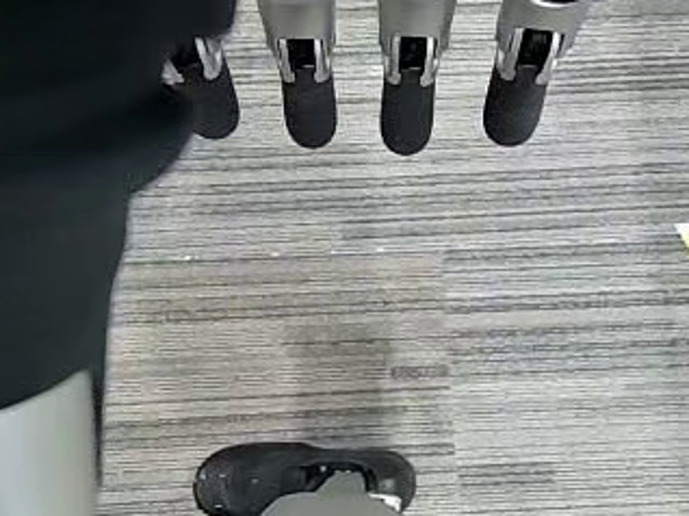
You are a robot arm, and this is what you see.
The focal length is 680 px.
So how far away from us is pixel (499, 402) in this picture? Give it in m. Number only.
0.644
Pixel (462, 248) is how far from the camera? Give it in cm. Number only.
67.3
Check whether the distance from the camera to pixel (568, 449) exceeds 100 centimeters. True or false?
false
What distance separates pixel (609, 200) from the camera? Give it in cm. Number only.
68.0
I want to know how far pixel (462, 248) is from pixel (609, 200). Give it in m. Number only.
0.157
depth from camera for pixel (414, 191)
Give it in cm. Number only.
68.5
